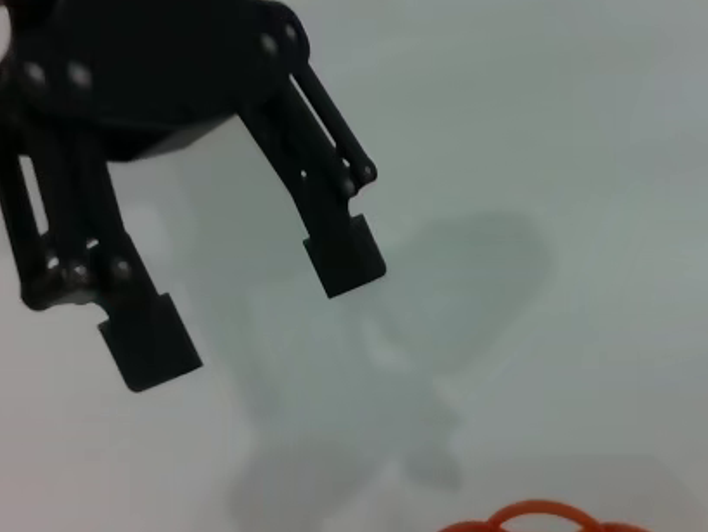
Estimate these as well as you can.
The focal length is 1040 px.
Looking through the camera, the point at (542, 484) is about 38 centimetres away.
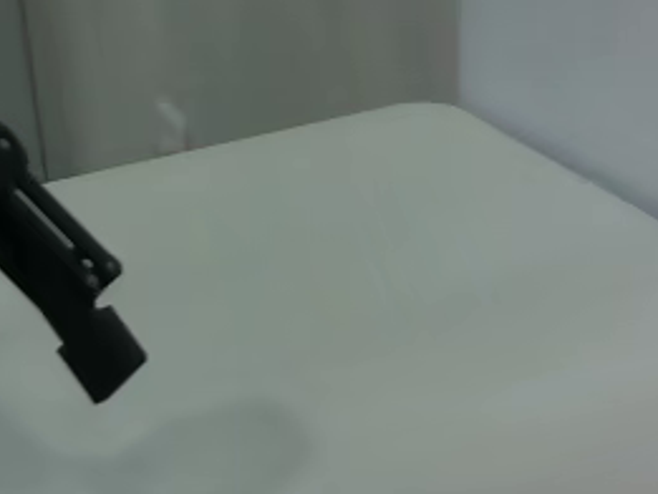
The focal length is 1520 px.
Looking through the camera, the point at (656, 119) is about 74 centimetres away.
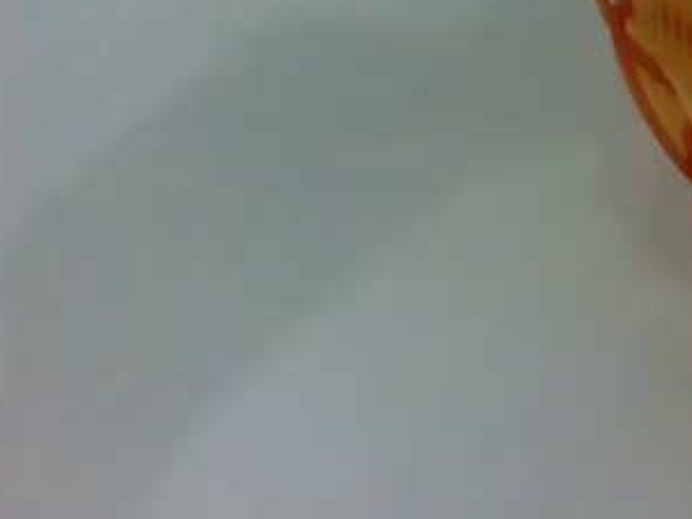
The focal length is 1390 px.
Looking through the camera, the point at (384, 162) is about 33 centimetres away.
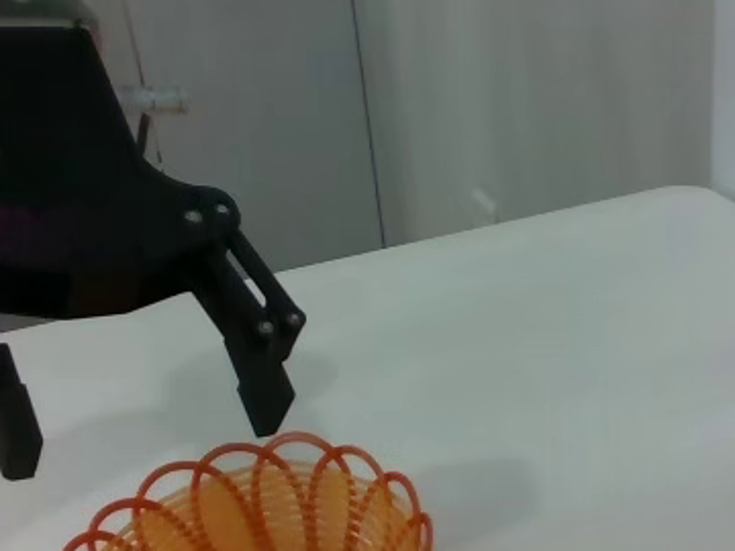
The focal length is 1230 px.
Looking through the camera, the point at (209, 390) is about 68 centimetres away.
